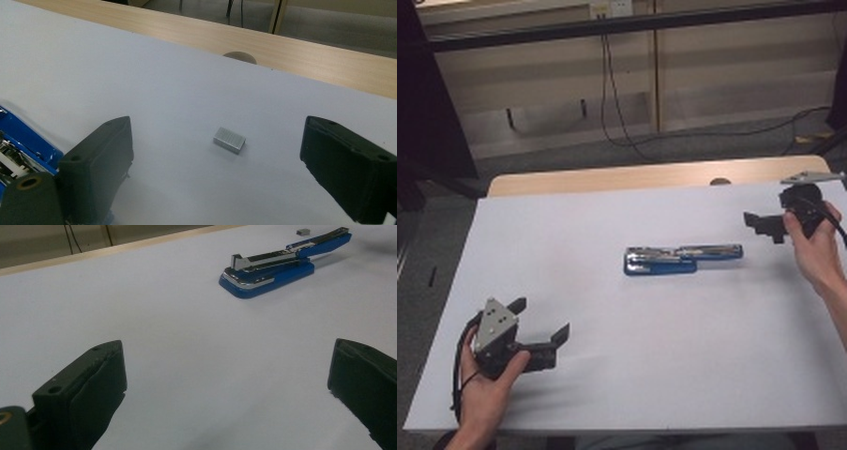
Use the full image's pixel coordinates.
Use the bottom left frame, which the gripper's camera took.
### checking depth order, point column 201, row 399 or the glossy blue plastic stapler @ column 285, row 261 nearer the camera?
point column 201, row 399

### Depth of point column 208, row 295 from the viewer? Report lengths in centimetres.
Its depth is about 26.9 centimetres.

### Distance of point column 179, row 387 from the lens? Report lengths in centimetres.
Estimated at 17.2 centimetres.

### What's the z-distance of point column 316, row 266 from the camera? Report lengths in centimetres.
Around 32.0 centimetres.

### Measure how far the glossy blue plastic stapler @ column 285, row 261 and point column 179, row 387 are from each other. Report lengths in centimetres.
Looks like 21.4 centimetres.

